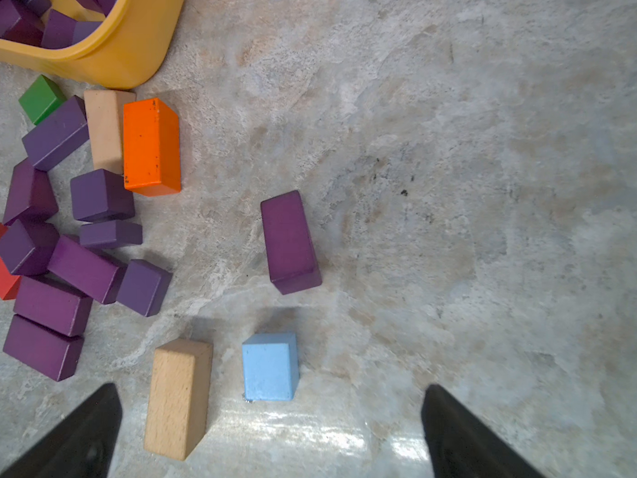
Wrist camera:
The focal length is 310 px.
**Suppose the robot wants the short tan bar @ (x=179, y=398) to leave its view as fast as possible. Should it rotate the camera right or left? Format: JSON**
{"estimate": "right"}

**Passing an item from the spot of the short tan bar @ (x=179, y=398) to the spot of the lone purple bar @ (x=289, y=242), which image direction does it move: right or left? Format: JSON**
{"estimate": "right"}

